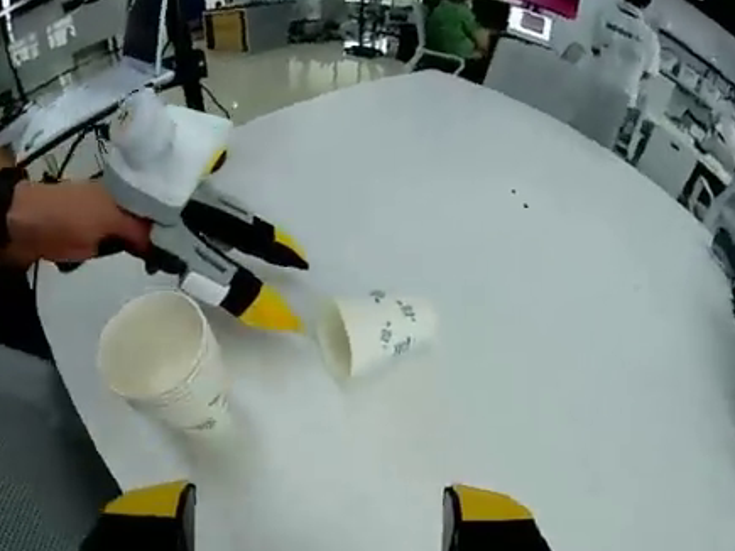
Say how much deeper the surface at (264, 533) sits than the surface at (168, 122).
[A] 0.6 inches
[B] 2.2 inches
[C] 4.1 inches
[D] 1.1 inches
[D]
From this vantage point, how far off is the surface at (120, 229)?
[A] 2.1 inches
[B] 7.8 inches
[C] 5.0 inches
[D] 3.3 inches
[B]
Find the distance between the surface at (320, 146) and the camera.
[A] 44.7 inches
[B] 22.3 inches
[B]
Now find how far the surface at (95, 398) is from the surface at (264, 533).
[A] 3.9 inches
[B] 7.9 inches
[B]
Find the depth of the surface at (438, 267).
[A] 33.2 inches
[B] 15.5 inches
[B]
